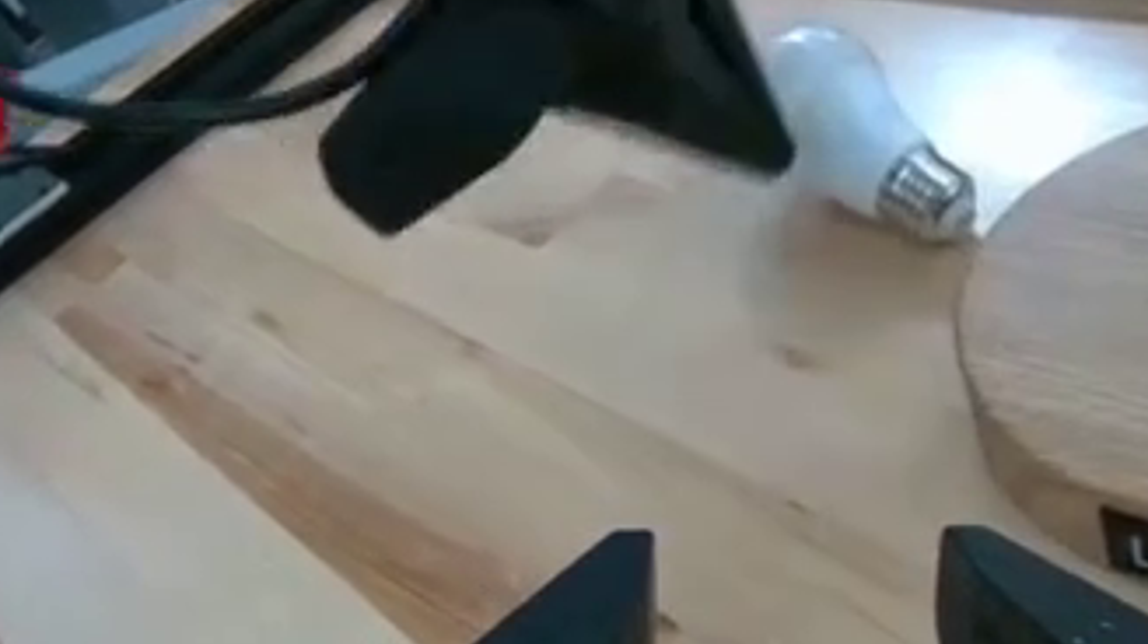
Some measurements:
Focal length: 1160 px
Query: What would you say the width of the lightbulb near column 866, row 162 is, in centimetres? Digits only.
Result: 3.8
Query: Range to the lightbulb near column 866, row 162, in centimetres? Digits only.
Result: 36.2
